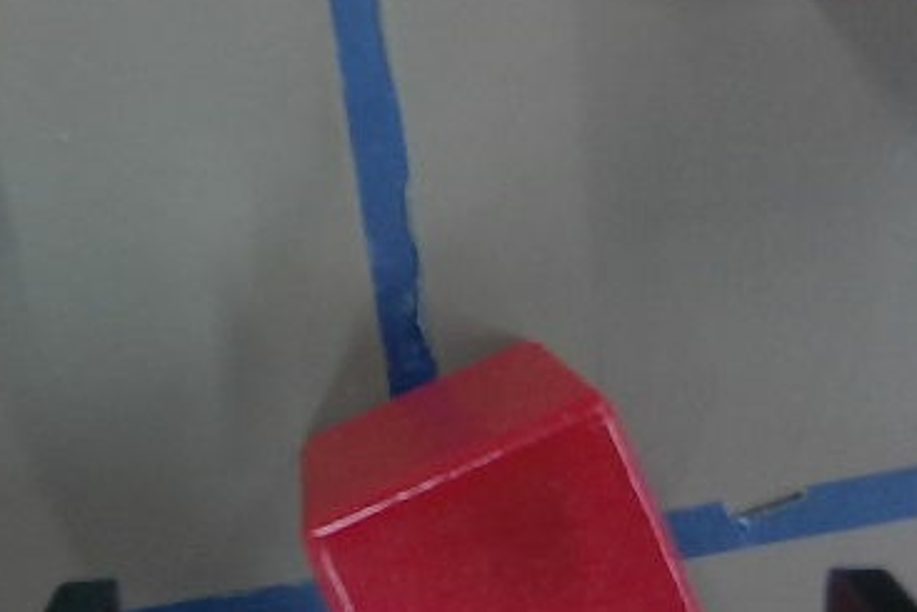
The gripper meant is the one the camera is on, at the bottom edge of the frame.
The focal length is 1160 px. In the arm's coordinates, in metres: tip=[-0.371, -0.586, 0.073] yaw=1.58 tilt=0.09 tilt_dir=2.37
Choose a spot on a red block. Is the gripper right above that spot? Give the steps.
Red block: at (498, 568)
Spot straight below the gripper: (437, 528)
Error right in the picture ~ 0.011 m
Error up in the picture ~ -0.007 m
Picture right, in the arm's axes = (cos(yaw), sin(yaw)) = (cos(1.58), sin(1.58)) = (-0.009, 1.000)
Picture up, in the arm's axes = (-sin(yaw), cos(yaw)) = (-1.000, -0.009)
Move = error right * picture right + error up * picture up = 0.011 * (-0.009, 1.000) + (-0.007) * (-1.000, -0.009) = (0.007, 0.011) m
New position = tip + move = (-0.371, -0.586) + (0.007, 0.011) = (-0.364, -0.575) m
Distance to move = sqrt(0.007**2 + 0.011**2) = 0.013 m
Lined up (within 0.02 m)? 0.013 < 0.02, so yes
